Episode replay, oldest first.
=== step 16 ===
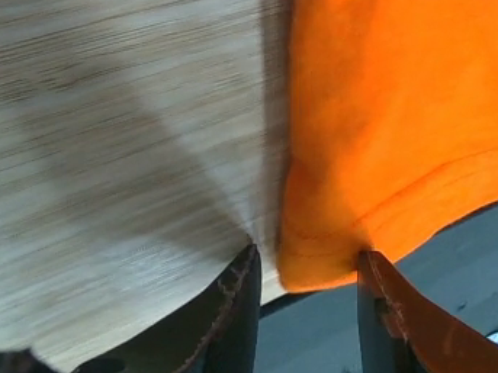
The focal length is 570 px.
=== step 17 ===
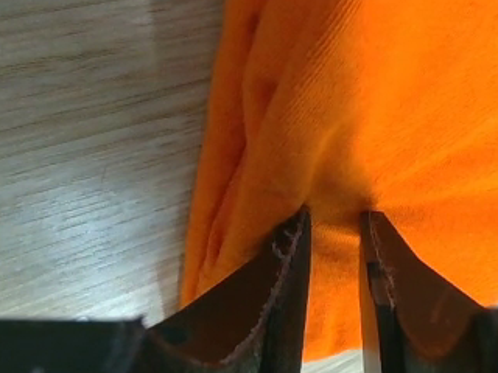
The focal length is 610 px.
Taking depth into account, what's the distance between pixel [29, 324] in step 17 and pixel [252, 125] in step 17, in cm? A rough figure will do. about 9 centimetres
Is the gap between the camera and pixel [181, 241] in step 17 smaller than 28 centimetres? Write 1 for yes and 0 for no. 1
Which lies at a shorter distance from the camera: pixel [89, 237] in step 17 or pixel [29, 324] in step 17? pixel [29, 324] in step 17
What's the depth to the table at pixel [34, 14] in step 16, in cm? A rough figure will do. about 9 centimetres
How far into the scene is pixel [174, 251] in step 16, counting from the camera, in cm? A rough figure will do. about 14 centimetres
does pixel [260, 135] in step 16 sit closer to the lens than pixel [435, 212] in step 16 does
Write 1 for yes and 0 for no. 1
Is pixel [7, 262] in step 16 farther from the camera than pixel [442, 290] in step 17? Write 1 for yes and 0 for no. 1
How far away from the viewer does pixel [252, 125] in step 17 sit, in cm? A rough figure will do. about 12 centimetres
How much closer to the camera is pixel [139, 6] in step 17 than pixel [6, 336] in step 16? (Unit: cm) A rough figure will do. 3 centimetres
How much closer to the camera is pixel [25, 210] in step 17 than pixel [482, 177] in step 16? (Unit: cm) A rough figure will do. 4 centimetres
